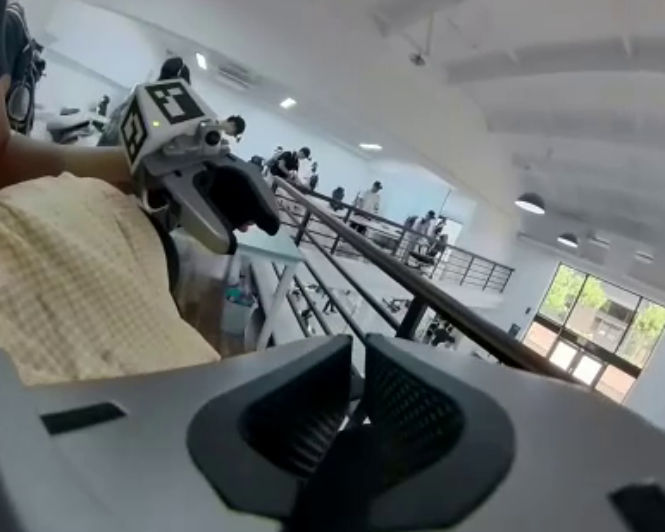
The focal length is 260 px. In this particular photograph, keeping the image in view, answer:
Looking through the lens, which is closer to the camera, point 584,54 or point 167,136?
point 167,136

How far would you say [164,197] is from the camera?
0.27m

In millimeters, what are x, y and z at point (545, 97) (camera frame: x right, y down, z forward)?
(3178, -2406, 2584)

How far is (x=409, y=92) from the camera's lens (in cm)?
348.0

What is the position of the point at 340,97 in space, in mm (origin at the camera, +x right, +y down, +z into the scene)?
(67, -2491, 3347)

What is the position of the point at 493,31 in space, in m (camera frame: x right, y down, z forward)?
(1.933, -2.786, 1.983)

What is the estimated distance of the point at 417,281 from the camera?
1009 mm

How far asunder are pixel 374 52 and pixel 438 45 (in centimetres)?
98.6

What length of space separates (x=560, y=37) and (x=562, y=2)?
0.52 metres

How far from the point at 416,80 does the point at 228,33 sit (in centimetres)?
293.4

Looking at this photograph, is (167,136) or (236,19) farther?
(236,19)

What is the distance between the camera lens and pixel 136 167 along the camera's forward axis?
0.25 metres

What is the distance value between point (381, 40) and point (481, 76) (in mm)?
1649

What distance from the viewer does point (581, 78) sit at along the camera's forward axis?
1.80 metres

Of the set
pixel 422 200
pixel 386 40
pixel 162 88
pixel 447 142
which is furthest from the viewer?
pixel 422 200

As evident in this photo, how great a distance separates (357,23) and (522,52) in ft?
7.76

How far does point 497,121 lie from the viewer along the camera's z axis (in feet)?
12.76

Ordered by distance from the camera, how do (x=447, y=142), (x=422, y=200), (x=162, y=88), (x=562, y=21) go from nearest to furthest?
1. (x=162, y=88)
2. (x=562, y=21)
3. (x=447, y=142)
4. (x=422, y=200)

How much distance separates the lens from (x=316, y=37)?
2752 mm

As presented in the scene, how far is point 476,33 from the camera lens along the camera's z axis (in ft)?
7.07

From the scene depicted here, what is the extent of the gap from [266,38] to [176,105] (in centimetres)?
375.5

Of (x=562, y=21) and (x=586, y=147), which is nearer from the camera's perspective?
(x=562, y=21)

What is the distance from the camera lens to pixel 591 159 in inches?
117.79
